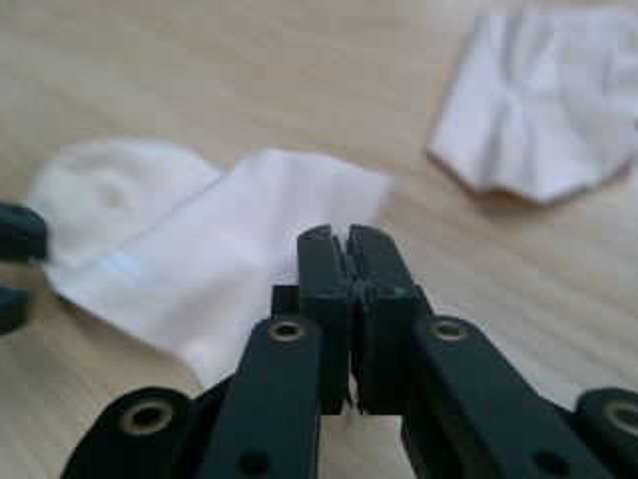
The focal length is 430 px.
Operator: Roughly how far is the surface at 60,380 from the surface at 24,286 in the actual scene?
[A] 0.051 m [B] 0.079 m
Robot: [A] 0.051 m
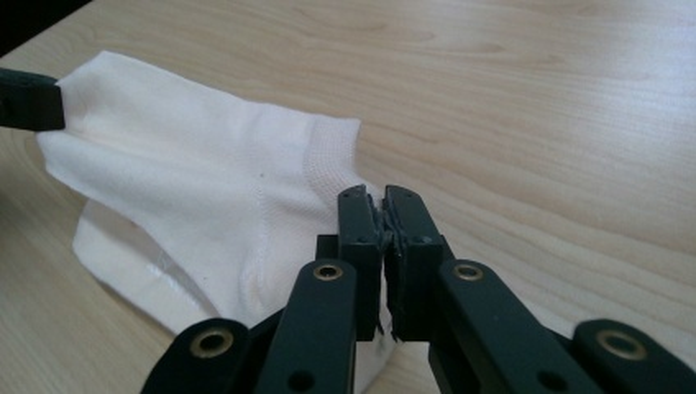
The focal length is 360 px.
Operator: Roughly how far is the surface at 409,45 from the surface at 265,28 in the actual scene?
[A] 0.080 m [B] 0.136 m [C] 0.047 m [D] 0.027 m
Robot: [B] 0.136 m
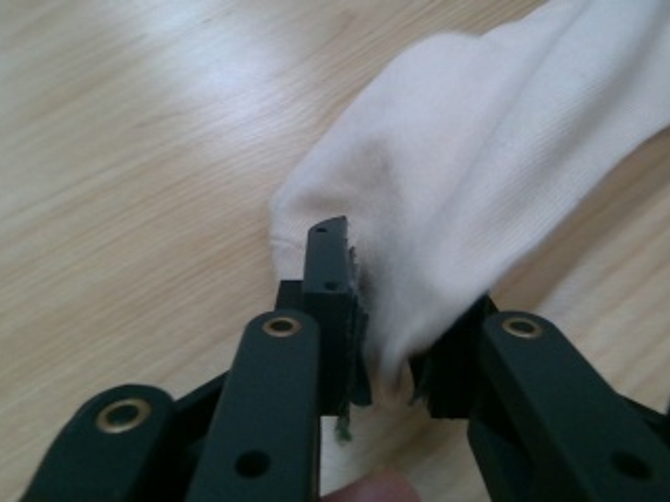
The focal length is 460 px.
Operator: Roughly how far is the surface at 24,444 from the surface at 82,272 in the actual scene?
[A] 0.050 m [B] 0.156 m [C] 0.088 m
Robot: [A] 0.050 m
